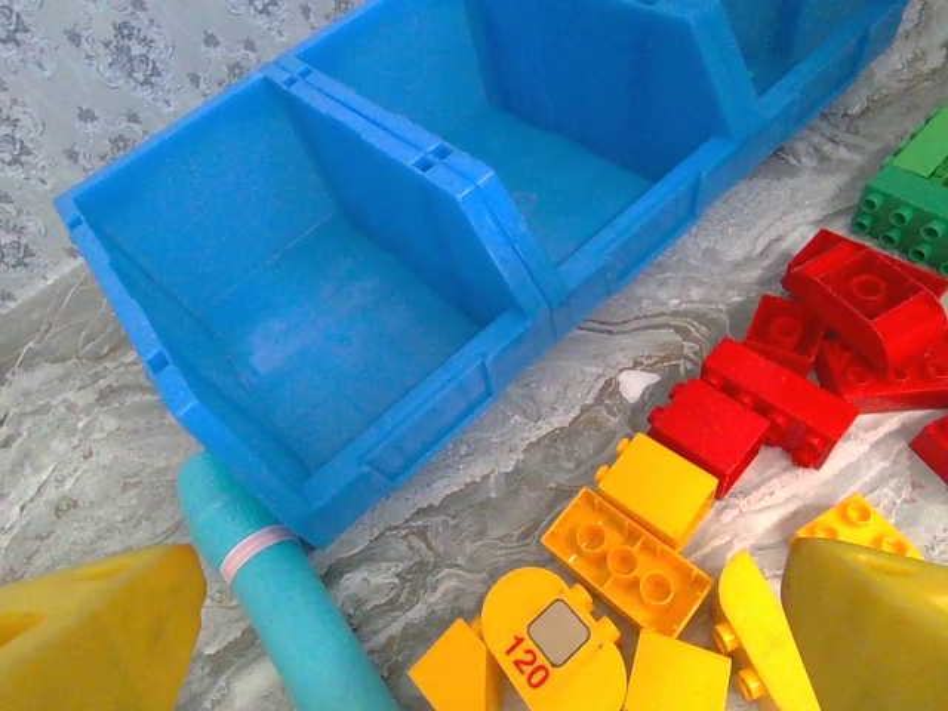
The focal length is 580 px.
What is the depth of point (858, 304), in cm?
25.3
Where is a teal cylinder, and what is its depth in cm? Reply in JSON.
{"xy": [283, 608], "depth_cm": 24.5}
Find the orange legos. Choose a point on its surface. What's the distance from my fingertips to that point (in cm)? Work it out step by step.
Where the fingertips would meet: pixel (489, 575), depth: about 9.3 cm
Orange legos: pixel (630, 541), depth: about 24.8 cm
Forward = object depth - fingertip depth = 24.8 - 9.3 = 15.5 cm
Right of the fingertips: about 6.2 cm
Down from the fingertips: about 4.4 cm
Distance = sqrt(forward^2 + right^2 + down^2) = sqrt(15.5^2 + 6.2^2 + 4.4^2) = 17.3 cm
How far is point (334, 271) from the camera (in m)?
0.398
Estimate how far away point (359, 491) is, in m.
0.258
